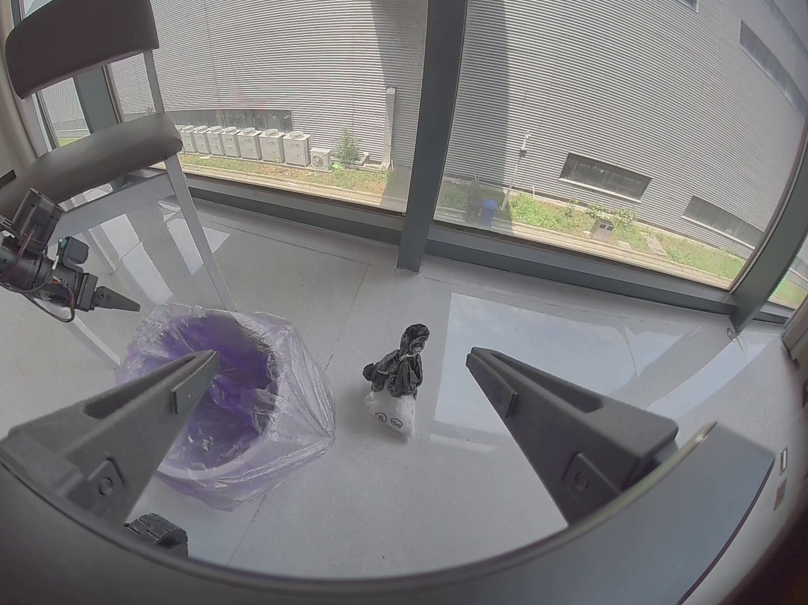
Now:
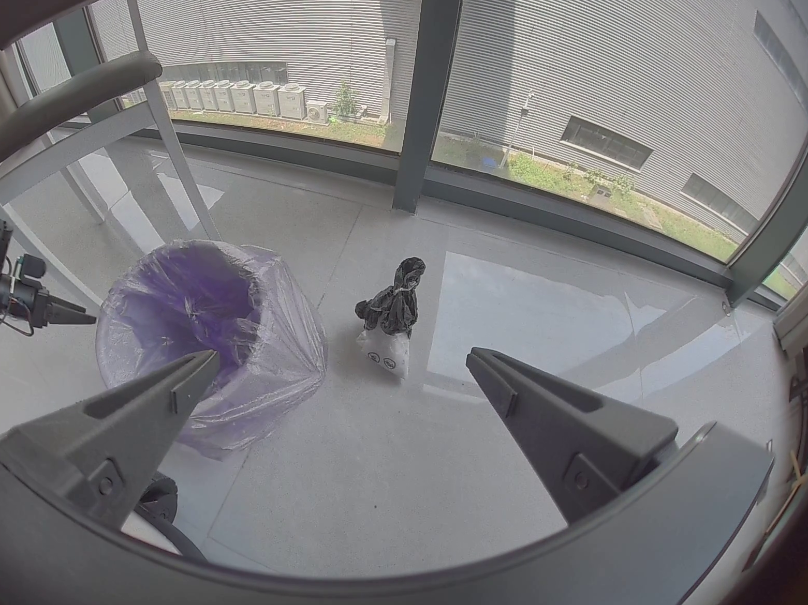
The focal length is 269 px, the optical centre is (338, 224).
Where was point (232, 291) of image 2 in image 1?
[249, 359]
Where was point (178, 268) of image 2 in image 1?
[196, 335]
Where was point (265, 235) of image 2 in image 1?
[274, 294]
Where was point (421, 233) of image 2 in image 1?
[425, 292]
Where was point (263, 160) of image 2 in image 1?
[271, 217]
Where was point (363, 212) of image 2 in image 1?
[369, 272]
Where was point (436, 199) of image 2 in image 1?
[439, 258]
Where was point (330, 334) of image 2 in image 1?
[338, 394]
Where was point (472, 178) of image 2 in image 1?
[473, 233]
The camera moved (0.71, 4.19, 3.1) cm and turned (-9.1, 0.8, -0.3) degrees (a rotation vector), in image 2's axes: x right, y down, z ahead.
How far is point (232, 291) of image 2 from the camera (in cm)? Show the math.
Match in image 1: (249, 359)
Lens distortion: too large to triangulate
Depth: about 32.7 cm
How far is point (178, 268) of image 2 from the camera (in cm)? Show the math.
Match in image 1: (196, 335)
Lens distortion: too large to triangulate
Depth: about 33.2 cm
